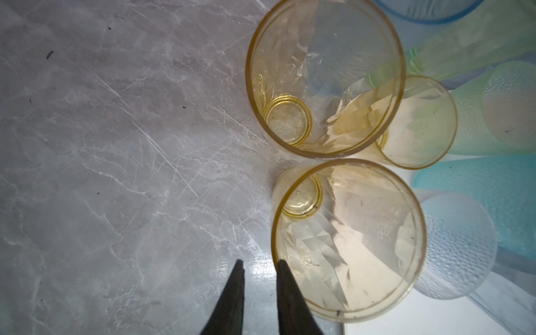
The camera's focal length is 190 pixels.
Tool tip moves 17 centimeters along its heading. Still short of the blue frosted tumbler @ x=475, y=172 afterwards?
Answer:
no
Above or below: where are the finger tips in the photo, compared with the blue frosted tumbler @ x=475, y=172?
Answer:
below
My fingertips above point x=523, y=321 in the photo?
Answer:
yes
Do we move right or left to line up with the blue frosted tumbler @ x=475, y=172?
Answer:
right
